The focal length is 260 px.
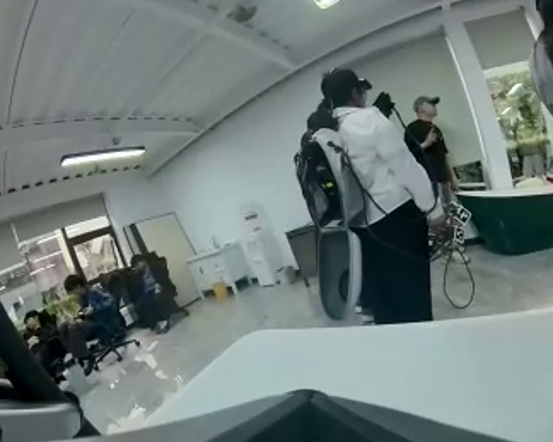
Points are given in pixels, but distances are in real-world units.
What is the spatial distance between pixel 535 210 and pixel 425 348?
2.163 meters

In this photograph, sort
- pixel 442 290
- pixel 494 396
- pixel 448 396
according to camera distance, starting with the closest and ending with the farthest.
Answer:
pixel 494 396 < pixel 448 396 < pixel 442 290

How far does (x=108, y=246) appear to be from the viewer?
429.9 centimetres

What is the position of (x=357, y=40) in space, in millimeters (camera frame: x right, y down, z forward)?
(869, -2162, 2733)

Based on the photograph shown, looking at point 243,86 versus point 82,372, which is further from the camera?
point 243,86

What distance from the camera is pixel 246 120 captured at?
3.670m

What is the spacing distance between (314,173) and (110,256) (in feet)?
14.772

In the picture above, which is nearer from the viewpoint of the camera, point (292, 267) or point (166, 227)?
point (292, 267)

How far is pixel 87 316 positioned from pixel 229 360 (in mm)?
3139

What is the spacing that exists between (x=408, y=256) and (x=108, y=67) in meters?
2.868

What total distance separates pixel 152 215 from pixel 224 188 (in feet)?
5.543

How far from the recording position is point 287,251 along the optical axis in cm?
376.6

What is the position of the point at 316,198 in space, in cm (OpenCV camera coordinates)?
(19.1, -10.9, 124.2)

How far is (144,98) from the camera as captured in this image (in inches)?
112.73

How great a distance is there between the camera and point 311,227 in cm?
293.2

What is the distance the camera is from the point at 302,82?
317.9 centimetres

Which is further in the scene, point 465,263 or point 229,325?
point 229,325

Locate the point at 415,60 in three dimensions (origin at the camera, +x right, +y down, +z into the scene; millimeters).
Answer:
(1492, -1897, 2543)

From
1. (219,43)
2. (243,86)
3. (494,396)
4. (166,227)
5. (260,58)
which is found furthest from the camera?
(166,227)

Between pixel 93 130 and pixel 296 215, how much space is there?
8.949ft

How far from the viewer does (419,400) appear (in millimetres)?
393

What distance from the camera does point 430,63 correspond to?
2.464 m

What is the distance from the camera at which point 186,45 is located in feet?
7.543
